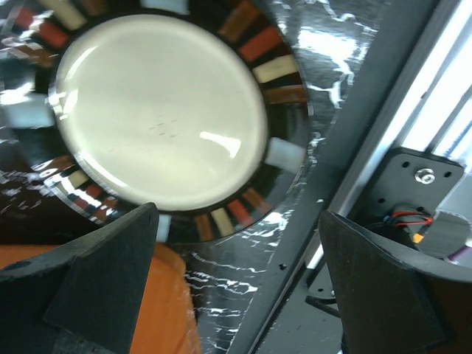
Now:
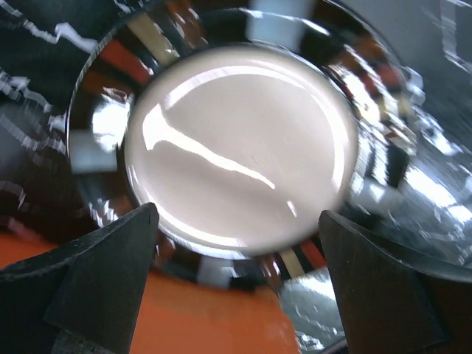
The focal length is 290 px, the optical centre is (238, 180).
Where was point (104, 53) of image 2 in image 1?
out of view
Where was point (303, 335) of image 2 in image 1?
[226, 280]
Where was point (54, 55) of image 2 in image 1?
out of view
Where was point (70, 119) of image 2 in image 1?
out of view
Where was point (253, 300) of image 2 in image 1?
hidden
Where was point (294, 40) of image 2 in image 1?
out of view
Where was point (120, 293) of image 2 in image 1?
on the gripper
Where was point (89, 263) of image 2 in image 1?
on the gripper
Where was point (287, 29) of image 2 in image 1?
out of view
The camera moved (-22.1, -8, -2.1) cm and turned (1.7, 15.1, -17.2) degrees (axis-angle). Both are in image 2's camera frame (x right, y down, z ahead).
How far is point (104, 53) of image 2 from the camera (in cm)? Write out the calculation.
In image 1: out of view, so can't triangulate
Depth ≈ 17.2 cm
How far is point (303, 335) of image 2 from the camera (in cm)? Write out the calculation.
In image 1: (226, 280)
Lens distortion: small
Corrected for the turn = (226, 280) rotated by (-1.7, -15.1, 17.2) degrees = (114, 276)
Parallax in x = 114 − 303 = -189 px
Pixels from centre = 114 − 238 = -124 px
Depth = (focal length × move right − pixels from centre × move ahead) / parallax = (290 × (-22.1) − (-124) × (-2.1)) / (-189) = (-6409 − 260.4) / (-189) = -6669.4 / (-189) = 35.3 cm
